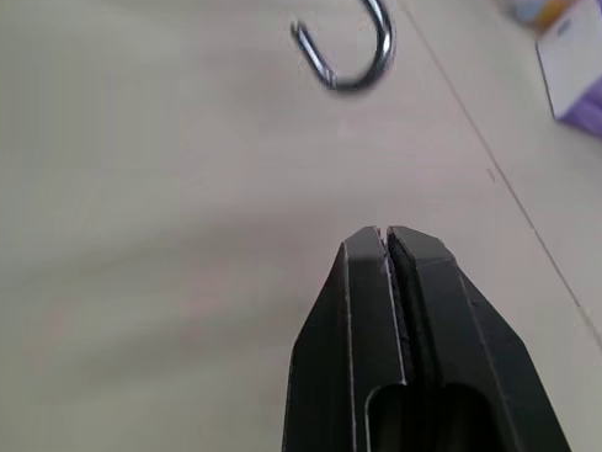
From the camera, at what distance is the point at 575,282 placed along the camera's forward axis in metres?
0.271

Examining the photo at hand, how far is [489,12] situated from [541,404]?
17.34 inches

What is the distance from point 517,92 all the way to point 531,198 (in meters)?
0.113

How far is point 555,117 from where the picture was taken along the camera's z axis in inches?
14.24

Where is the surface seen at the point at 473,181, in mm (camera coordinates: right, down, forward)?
(105, -27, 289)

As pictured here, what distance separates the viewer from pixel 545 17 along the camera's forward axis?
1.291 feet

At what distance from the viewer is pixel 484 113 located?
1.105 ft

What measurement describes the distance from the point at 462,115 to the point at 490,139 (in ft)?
0.083

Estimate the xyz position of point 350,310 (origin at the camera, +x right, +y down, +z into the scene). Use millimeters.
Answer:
(7, 12, 68)

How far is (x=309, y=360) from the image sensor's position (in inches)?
2.53

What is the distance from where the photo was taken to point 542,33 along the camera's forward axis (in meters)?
0.409

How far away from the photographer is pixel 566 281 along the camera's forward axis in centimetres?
26.9

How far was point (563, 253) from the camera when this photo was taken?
282 millimetres

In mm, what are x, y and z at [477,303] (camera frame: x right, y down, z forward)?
(25, 11, 68)

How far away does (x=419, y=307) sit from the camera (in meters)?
0.067
